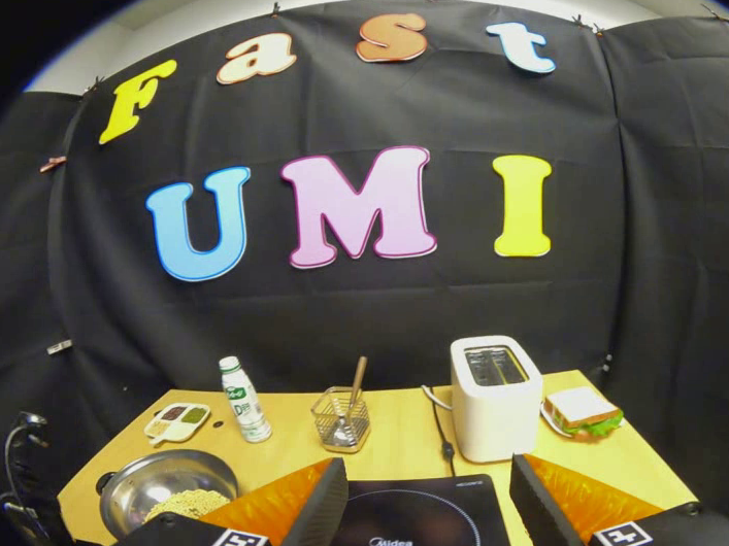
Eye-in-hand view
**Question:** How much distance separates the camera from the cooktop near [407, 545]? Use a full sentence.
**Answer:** The camera sees the cooktop near [407, 545] at a depth of 23.9 cm.

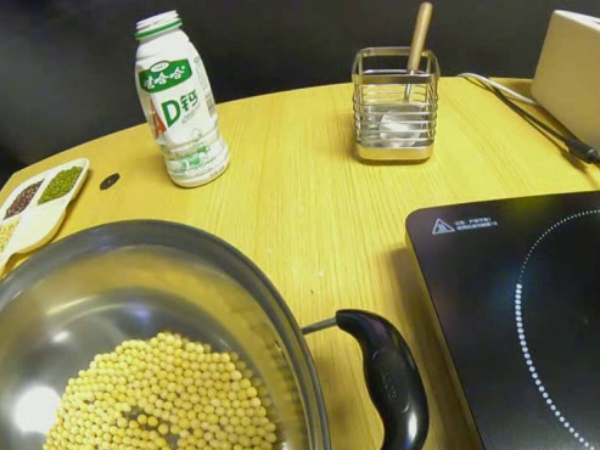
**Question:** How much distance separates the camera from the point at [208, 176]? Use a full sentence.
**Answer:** The camera sees the point at [208, 176] at a depth of 38.9 cm.

